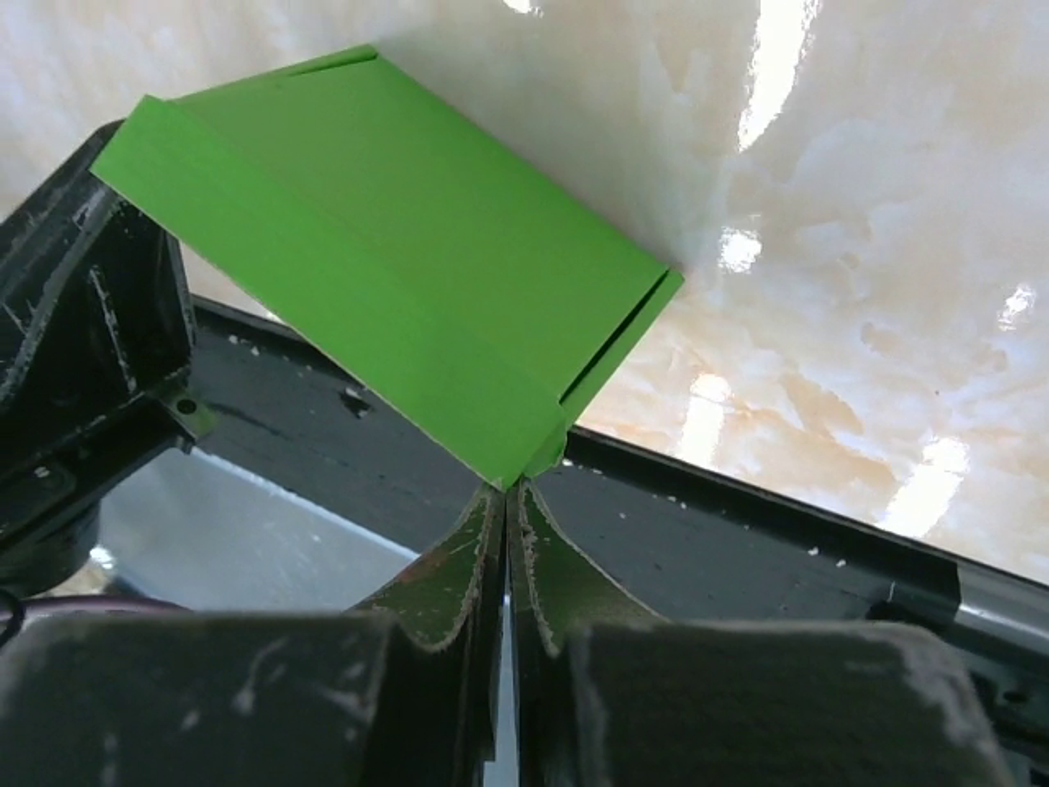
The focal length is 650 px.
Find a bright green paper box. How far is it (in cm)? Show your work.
Location: (413, 246)
Opposite edges: (201, 94), (597, 388)
Size in pixels = √((597 − 201)² + (388 − 94)²) = 493 px
Physical size ≈ 11.8 cm
Distance from the camera = focal length × physical size ÷ size in pixels = 650 × 11.8 ÷ 493 = 15.6 cm
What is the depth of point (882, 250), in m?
0.170
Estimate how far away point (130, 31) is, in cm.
25.7
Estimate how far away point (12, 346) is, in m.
0.159
